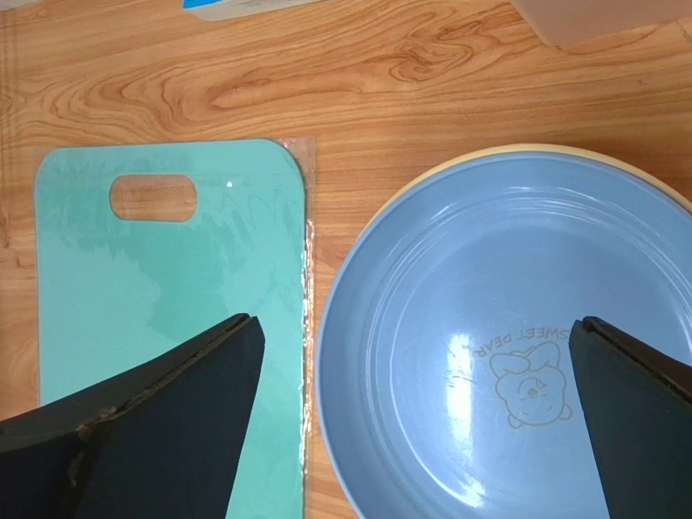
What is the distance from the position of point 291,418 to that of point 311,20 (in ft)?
0.76

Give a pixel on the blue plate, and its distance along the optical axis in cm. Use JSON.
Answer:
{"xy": [545, 342], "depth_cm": 24.6}

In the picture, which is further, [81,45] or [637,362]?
[81,45]

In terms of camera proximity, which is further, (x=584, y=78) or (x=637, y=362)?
(x=584, y=78)

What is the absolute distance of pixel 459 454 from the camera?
0.882ft

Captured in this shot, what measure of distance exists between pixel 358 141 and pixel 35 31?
0.974ft

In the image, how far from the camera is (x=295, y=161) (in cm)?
32.9

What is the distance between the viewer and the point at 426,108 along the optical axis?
28.5 cm

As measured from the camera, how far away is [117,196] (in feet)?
1.35

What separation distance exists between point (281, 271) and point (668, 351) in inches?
8.32

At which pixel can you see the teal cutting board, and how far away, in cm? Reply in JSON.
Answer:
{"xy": [171, 329], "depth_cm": 39.1}

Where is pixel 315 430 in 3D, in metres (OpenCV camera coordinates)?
(-0.017, 0.100, 0.332)

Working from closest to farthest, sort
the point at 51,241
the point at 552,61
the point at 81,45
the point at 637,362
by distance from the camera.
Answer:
1. the point at 637,362
2. the point at 552,61
3. the point at 81,45
4. the point at 51,241

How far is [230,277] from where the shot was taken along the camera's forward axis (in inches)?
14.20

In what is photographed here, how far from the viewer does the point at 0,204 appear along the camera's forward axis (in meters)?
0.49

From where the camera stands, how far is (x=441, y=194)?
0.26 metres

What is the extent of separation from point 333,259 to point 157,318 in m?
0.15

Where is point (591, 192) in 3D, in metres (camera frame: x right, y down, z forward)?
(0.102, -0.028, 0.224)

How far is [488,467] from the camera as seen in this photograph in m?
0.26
